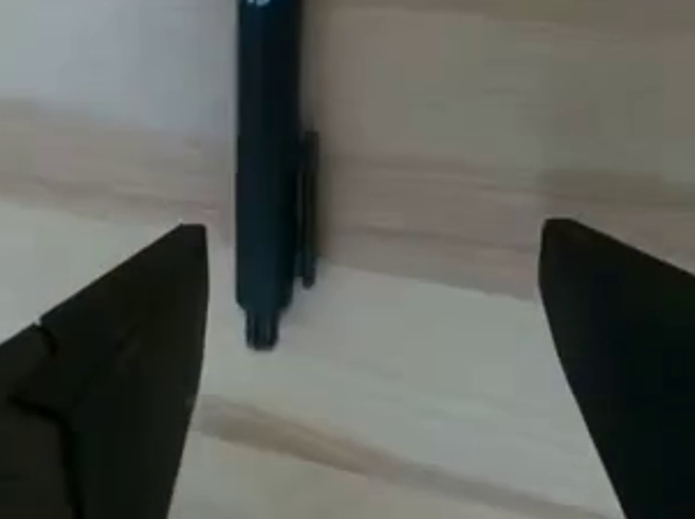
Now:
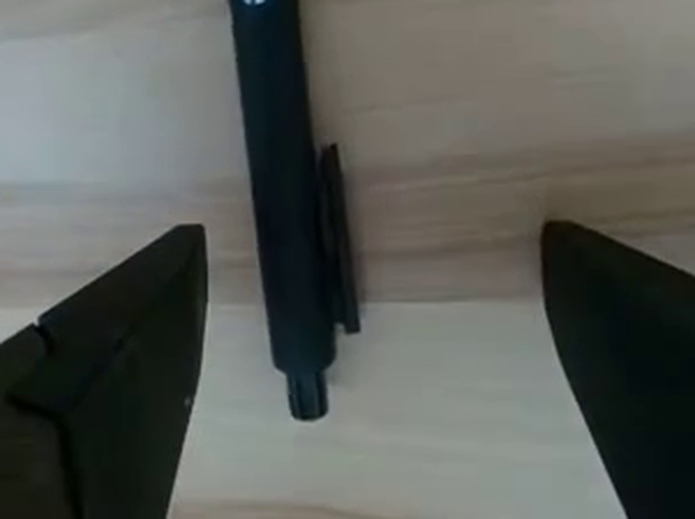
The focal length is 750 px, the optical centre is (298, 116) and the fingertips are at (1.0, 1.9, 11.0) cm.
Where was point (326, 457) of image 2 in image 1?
[277, 381]
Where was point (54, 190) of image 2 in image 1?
[61, 113]
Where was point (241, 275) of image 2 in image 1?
[214, 217]
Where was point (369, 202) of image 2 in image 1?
[339, 184]
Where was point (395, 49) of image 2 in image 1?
[384, 56]
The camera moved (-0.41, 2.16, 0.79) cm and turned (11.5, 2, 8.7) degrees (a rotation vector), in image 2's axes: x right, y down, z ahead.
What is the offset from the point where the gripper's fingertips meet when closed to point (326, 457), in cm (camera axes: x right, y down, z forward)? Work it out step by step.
Same point in image 1: (277, 381)
Lens distortion: small
Corrected for the turn = (277, 381) rotated by (-11.5, -2, -8.7) degrees = (304, 568)
Disparity in y = 568 - 457 = 111 px
Pixels from centre = 568 - 116 = 452 px
Depth = (focal length × move down - pixels from centre × move ahead) / disparity = (750 × 2.16 - 452 × 0.79) / 111 = (1620 - 357.08) / 111 = 1262.92 / 111 = 11.4 cm
Right of the camera = (x - centre x) × depth / focal length = (326 - 298) × 11.4 / 750 = 0.4 cm
Down from the camera = (y - centre y) × depth / focal length = (457 - 116) × 11.4 / 750 = 5.2 cm
From the fingertips = (right, down, depth) - fingertips = (0.4, 5.2, 11.4) - (1.0, 1.9, 11.0) = (-0.6, 3.3, 0.4) cm
If I closed now, would that point be between the fingertips? no
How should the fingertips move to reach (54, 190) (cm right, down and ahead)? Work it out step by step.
Same point in image 1: (61, 113)
Lens distortion: small
Corrected for the turn = (61, 113) rotated by (-11.5, -2, -8.7) degrees = (40, 306)
Disparity in y = 306 - 190 = 116 px
Pixels from centre = 306 - 116 = 190 px
Depth = (focal length × move down - pixels from centre × move ahead) / disparity = (750 × 2.16 - 190 × 0.79) / 116 = (1620 - 150.1) / 116 = 1469.9 / 116 = 12.7 cm
Right of the camera = (x - centre x) × depth / focal length = (54 - 298) × 12.7 / 750 = -4.1 cm
Down from the camera = (y - centre y) × depth / focal length = (190 - 116) × 12.7 / 750 = 1.3 cm
From the fingertips = (right, down, depth) - fingertips = (-4.1, 1.3, 12.7) - (1.0, 1.9, 11.0) = (-5.1, -0.6, 1.7) cm
If I closed now, would that point be between the fingertips? no
